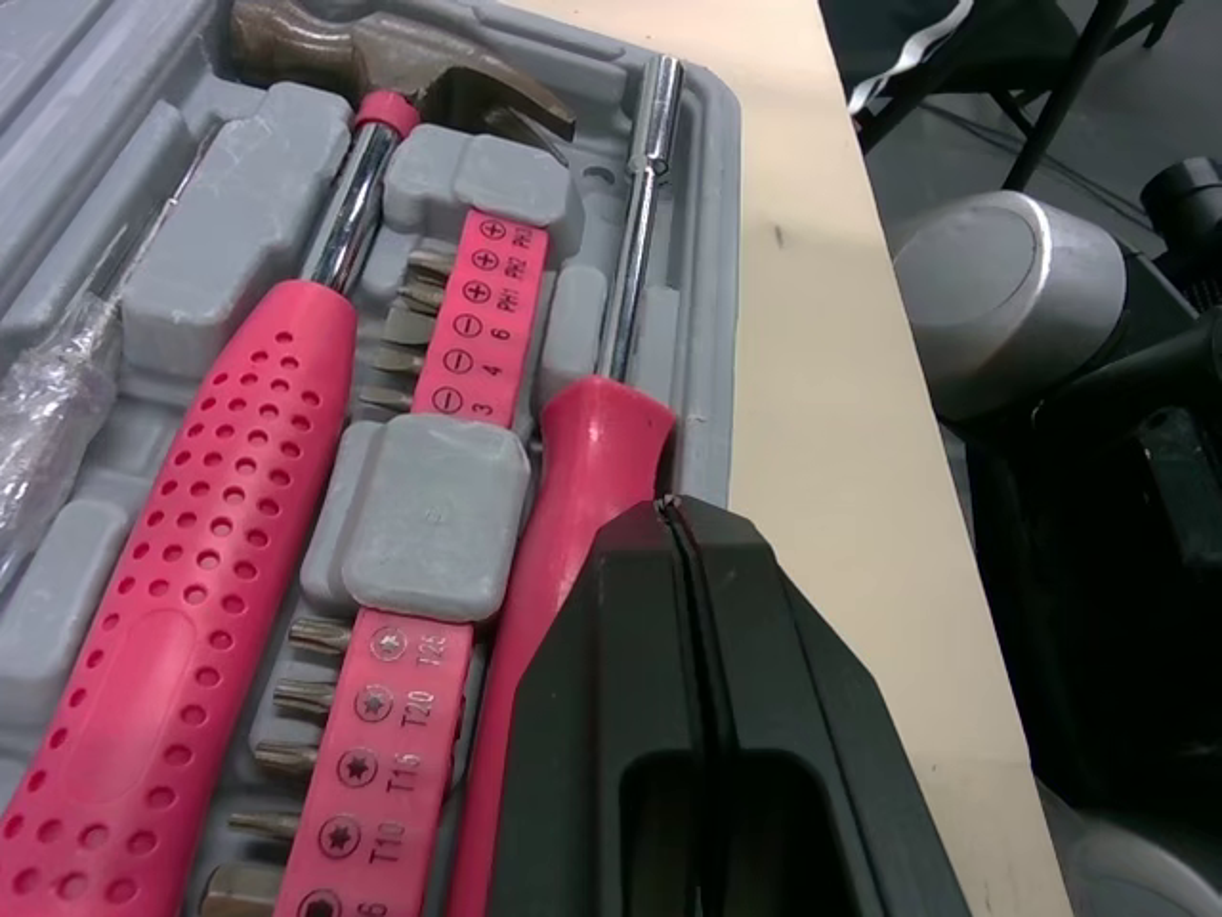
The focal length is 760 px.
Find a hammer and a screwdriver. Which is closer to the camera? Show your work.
Hammer: at (461, 86), depth ~ 15.9 cm
Screwdriver: at (104, 816), depth ~ 8.5 cm
Depths: 8.5 < 15.9
Closer to the camera: screwdriver
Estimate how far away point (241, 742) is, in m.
0.097
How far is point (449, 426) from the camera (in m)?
0.113
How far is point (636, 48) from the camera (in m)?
0.171
